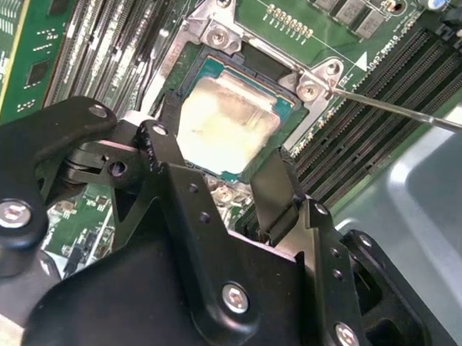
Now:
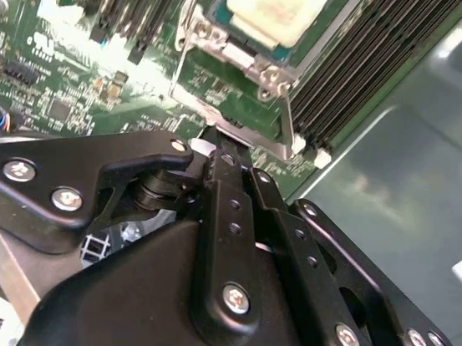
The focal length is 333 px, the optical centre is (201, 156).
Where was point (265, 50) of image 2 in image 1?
[211, 174]
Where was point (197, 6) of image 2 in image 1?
hidden
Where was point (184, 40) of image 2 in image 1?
hidden
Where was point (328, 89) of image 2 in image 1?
hidden
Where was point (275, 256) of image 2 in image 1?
on the gripper
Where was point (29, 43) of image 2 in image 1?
out of view
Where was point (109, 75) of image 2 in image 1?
hidden
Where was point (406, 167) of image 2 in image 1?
hidden
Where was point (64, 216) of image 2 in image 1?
on the gripper
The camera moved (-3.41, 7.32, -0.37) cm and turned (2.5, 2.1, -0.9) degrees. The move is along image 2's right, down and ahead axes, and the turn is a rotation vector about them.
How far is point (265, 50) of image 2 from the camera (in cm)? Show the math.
Same point in image 1: (211, 174)
Lens distortion: small
With the camera's turn undone = (211, 174) rotated by (-2.5, -2.1, 0.9) degrees = (198, 189)
Disparity in y = 189 - 50 = 139 px
Pixels from centre = 189 - 156 = 33 px
Depth = (focal length * move down - pixels from centre * move ahead) / disparity = (333 * 7.32 - 33 * (-0.37)) / 139 = (2437.56 - (-12.21)) / 139 = 2449.77 / 139 = 17.6 cm
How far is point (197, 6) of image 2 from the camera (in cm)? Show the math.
Same point in image 1: hidden, so can't triangulate
Depth: about 16.7 cm
